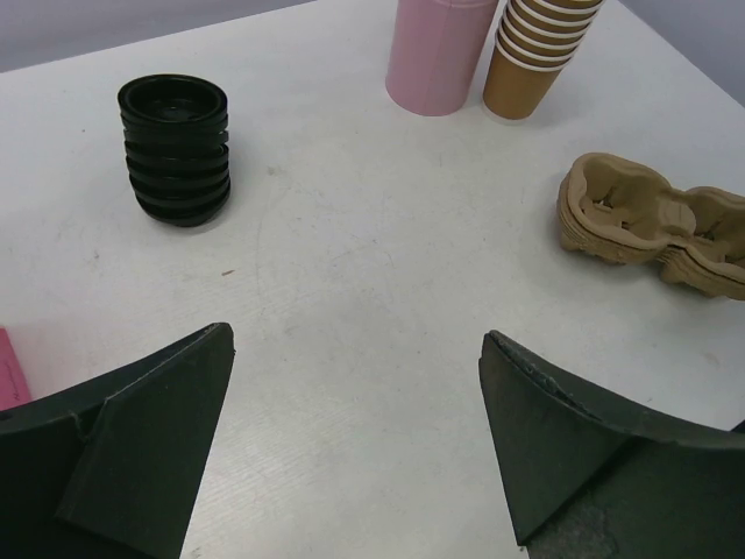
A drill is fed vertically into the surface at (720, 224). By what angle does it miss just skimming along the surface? approx. 14 degrees
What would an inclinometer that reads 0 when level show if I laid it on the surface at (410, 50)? approx. 90 degrees
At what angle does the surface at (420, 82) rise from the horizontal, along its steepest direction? approx. 90 degrees
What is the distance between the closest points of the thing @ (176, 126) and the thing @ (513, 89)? approx. 0.300m
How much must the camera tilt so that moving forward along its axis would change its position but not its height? approx. 62 degrees
